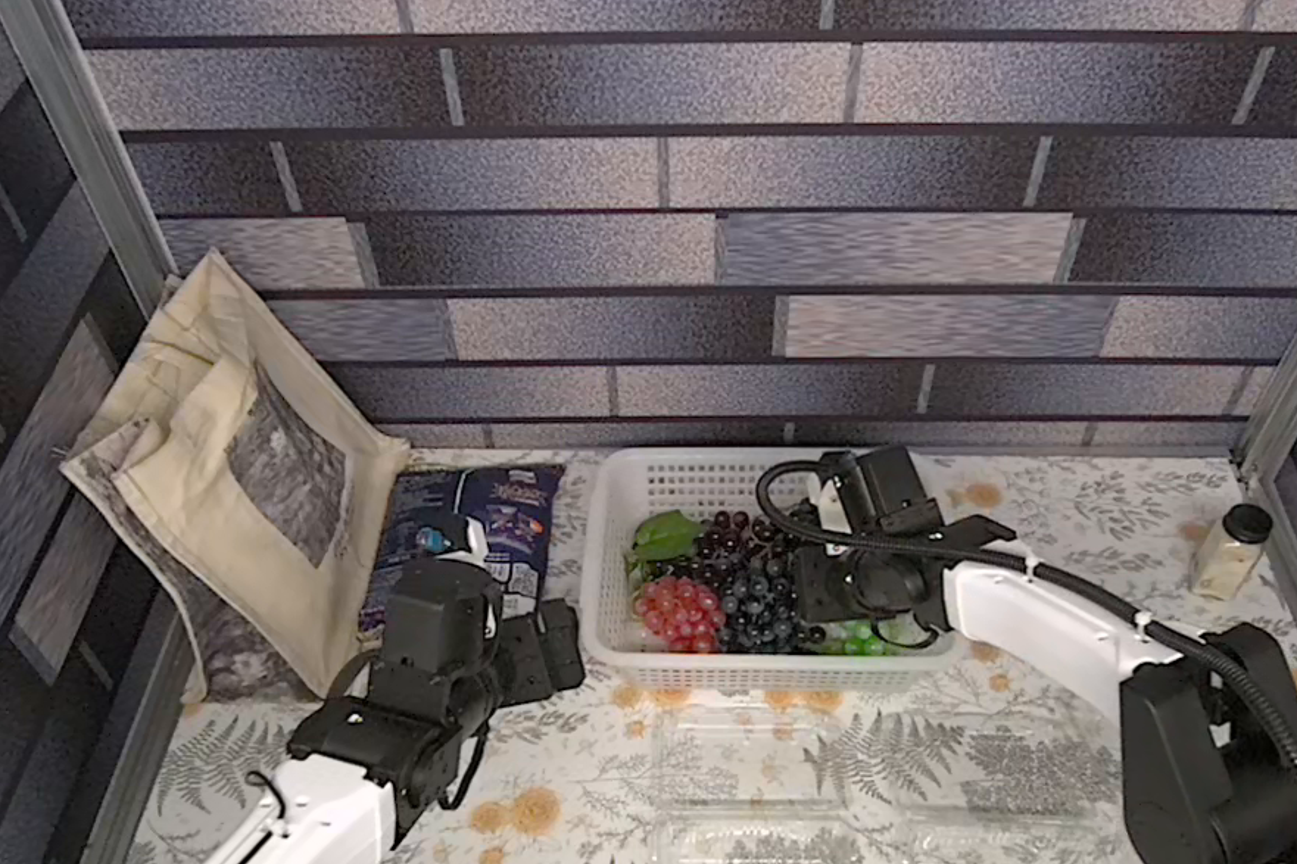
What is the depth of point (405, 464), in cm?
122.7
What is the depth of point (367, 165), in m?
0.999
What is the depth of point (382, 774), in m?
0.581
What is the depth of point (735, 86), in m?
0.951
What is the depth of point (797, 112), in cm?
97.0
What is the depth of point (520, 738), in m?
1.005
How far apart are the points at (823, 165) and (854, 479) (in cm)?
36.4
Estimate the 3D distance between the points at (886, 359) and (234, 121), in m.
0.687
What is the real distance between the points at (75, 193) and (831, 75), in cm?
68.9
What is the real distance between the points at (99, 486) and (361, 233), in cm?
36.6
